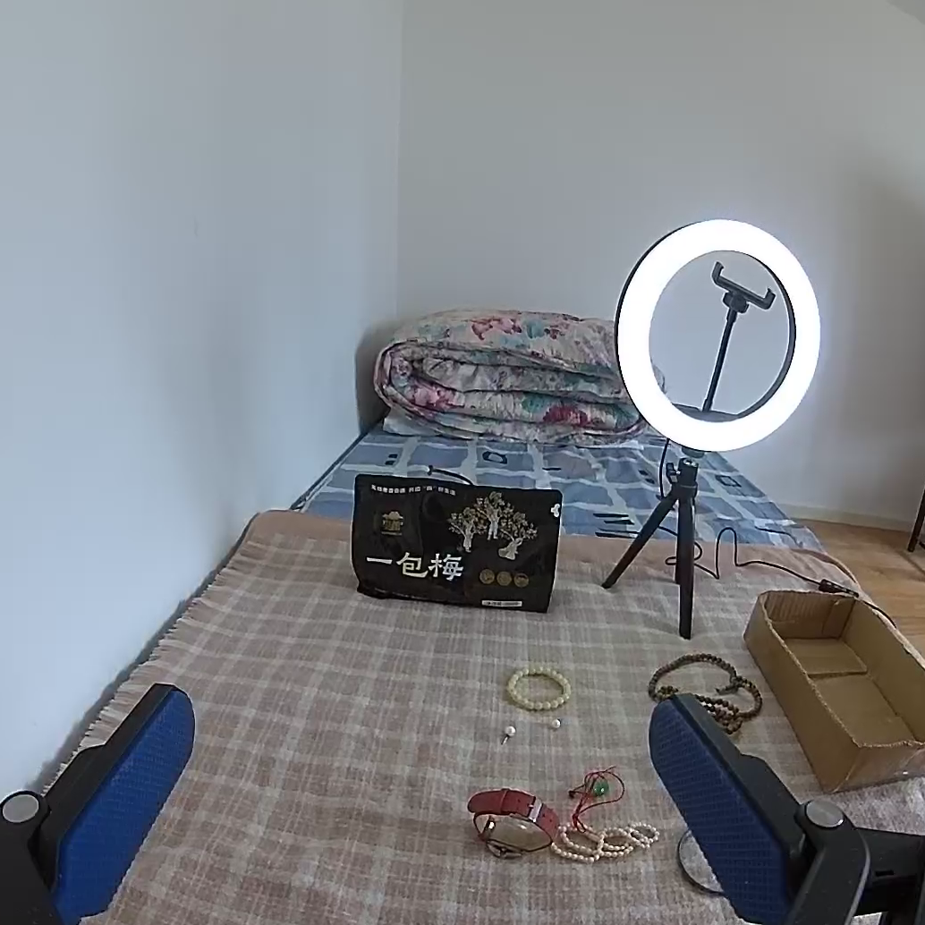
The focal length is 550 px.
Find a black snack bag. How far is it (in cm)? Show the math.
Position in the image: (446, 542)
Edge pixels: (352, 533), (556, 551)
Span in the image = √((556 - 352)² + (551 - 533)²) = 205 px
True span ≈ 23.4 cm
Distance = focal length · true span / span in the image = 550 · 23.4 / 205 = 62.8 cm
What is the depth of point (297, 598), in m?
0.644
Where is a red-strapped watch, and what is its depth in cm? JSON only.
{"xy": [511, 821], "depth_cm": 32.5}
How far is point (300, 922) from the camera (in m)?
0.285
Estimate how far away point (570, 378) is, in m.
1.308
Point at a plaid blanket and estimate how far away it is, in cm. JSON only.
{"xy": [312, 886], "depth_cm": 31.0}
